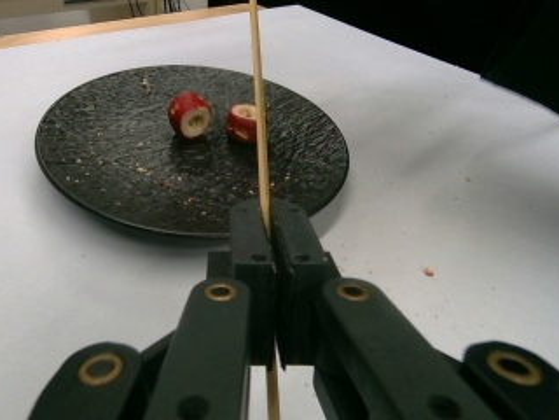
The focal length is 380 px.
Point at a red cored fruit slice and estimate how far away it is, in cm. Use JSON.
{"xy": [191, 109], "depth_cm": 25.6}
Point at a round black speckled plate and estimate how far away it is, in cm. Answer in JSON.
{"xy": [161, 182], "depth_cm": 23.2}
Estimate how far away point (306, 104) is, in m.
0.305
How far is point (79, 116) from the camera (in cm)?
26.4
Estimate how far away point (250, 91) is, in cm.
32.3
